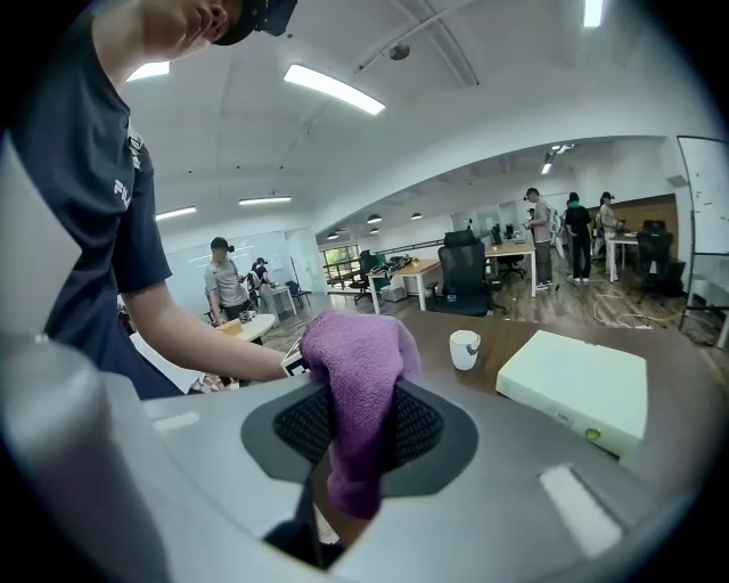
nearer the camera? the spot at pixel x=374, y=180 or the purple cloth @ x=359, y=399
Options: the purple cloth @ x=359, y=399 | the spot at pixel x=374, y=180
the purple cloth @ x=359, y=399
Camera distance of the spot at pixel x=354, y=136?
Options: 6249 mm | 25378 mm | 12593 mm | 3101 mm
3101 mm
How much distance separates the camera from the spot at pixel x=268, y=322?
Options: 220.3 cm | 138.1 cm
138.1 cm
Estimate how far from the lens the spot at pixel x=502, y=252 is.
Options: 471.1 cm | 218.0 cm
218.0 cm
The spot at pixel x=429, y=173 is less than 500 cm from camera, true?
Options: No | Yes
Yes
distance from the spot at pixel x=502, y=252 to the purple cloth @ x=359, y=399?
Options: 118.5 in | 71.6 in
118.5 in
